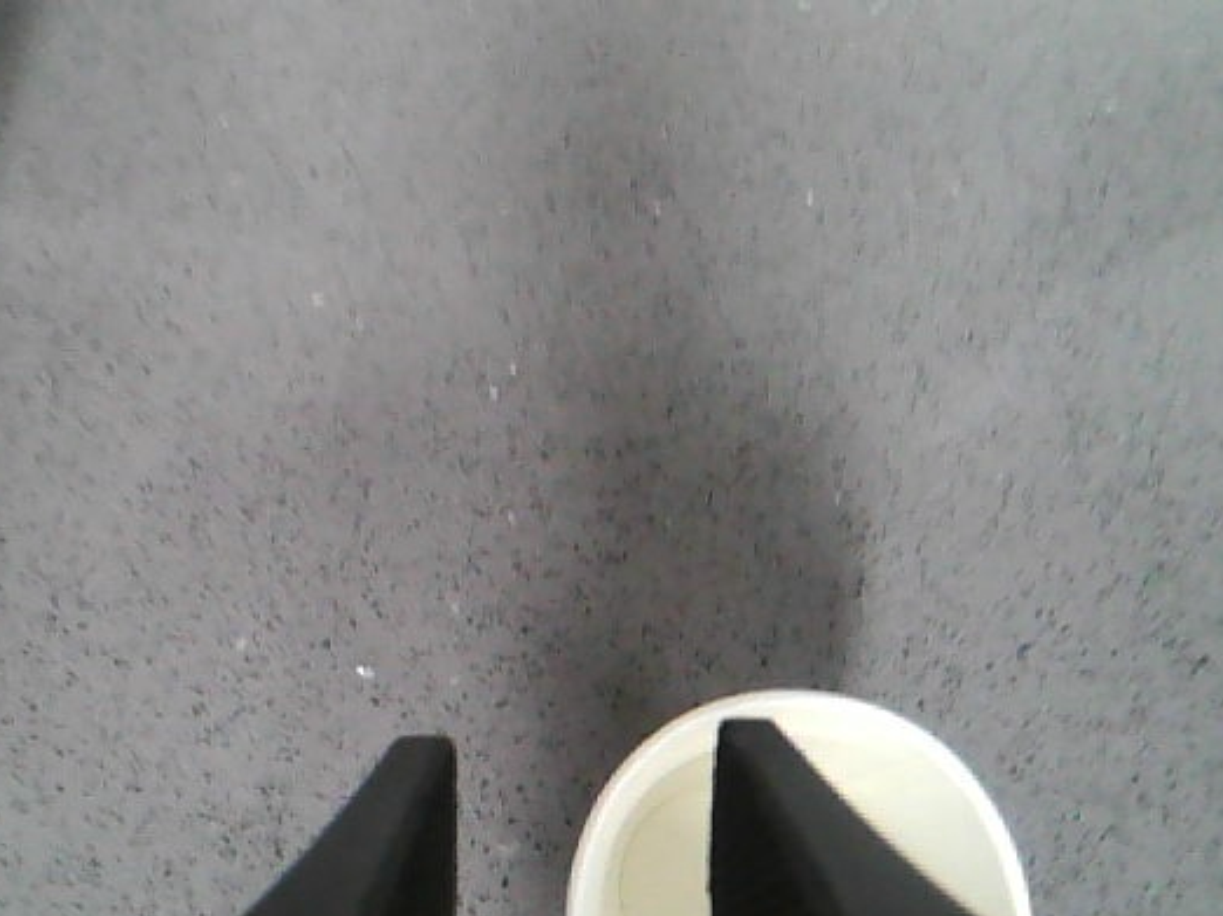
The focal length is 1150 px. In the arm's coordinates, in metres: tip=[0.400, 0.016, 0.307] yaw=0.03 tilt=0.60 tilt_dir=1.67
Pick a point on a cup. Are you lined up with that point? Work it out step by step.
Cup: pixel (950, 825)
Spot straight below the gripper: (591, 790)
Error right in the image ≈ 0.071 m
Error up in the image ≈ -0.006 m
Image right, in the arm's axes = (cos(yaw), sin(yaw)) = (cos(0.03), sin(0.03)) = (1.000, 0.030)
Image up, in the arm's axes = (-sin(yaw), cos(yaw)) = (-0.030, 1.000)
Move = error right * image right + error up * image up = 0.071 * (1.000, 0.030) + (-0.006) * (-0.030, 1.000) = (0.071, -0.004) m
New position = tip + move = (0.400, 0.016) + (0.071, -0.004) = (0.471, 0.012) m
Length of the move = sqrt(0.071^2 + (-0.004)^2) = 0.071 m
Lined up (within 0.02 m)? 0.071 >= 0.02, so no
